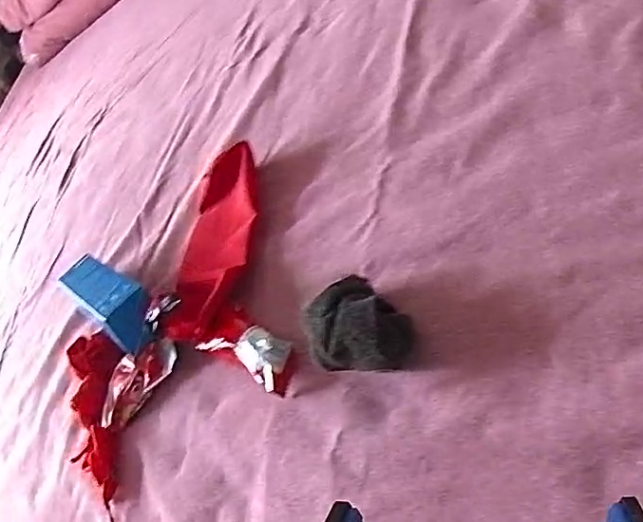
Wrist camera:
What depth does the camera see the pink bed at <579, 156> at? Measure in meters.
0.360 meters
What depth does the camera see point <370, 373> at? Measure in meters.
0.368 meters
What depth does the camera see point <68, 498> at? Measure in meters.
0.507 meters
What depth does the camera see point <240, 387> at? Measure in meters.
0.431 meters
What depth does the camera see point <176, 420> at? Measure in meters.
0.458 meters
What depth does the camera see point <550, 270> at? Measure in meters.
0.329 meters
